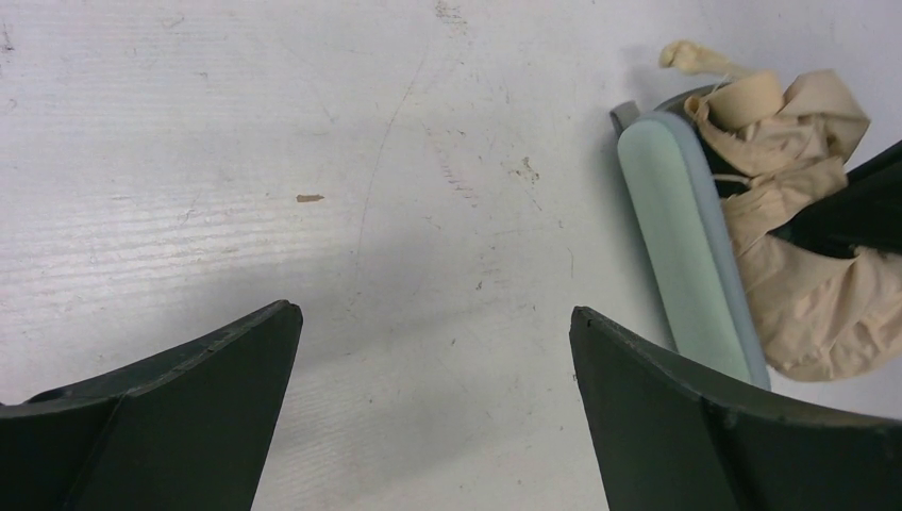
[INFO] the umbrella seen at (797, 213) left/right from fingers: 7 inches to the right.
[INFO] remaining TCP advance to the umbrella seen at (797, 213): 4 inches.
